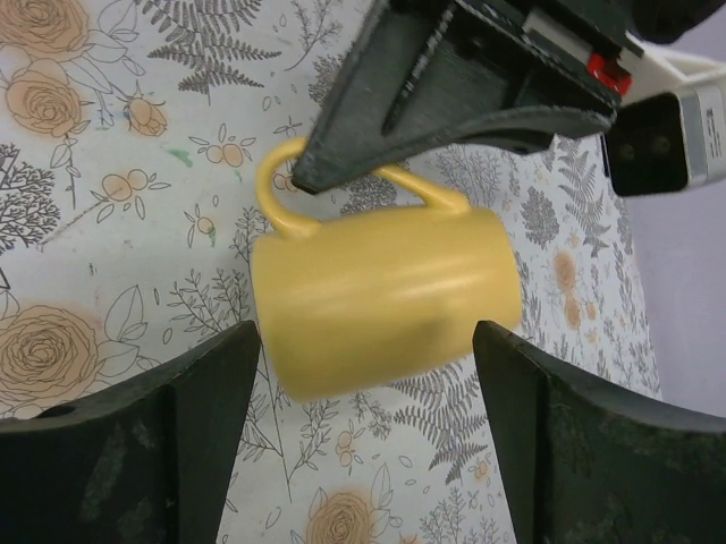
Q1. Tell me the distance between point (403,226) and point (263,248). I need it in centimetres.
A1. 5.5 cm

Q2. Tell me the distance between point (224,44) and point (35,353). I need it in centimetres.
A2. 18.1 cm

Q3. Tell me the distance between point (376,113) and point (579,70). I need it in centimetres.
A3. 7.7 cm

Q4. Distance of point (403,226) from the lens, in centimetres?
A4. 17.5 cm

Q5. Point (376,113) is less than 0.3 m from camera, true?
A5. yes

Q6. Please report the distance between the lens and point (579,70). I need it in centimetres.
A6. 16.2 cm

